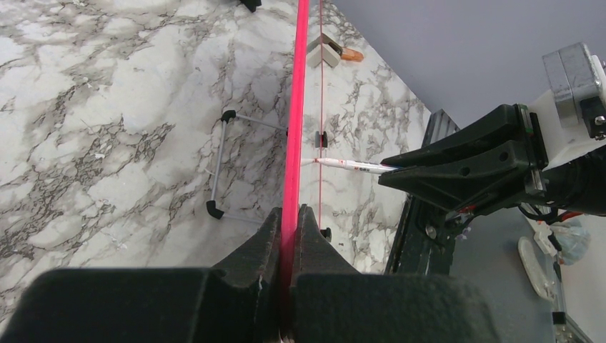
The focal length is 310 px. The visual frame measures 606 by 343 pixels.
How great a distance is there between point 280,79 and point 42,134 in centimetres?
33.5

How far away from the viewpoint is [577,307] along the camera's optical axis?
0.83m

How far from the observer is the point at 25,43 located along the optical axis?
0.32m

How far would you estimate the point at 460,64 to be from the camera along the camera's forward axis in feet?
2.43

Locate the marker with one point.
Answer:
[350, 166]

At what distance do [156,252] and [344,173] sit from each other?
315mm

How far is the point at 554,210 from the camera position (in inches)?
12.22

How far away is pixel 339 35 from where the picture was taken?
69.6cm

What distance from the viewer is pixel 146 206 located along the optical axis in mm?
328

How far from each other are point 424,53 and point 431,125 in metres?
0.18

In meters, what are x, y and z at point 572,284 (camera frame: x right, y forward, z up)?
(0.763, 0.875, -0.314)

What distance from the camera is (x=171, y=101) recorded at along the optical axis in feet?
1.28

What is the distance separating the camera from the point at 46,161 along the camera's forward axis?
0.956 ft

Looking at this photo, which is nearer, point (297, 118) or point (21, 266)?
point (297, 118)

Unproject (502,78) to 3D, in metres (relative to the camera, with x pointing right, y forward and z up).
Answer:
(0.463, 0.722, 0.229)

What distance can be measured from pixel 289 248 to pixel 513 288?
811mm

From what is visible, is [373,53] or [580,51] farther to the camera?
[373,53]

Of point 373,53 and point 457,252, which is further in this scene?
point 373,53
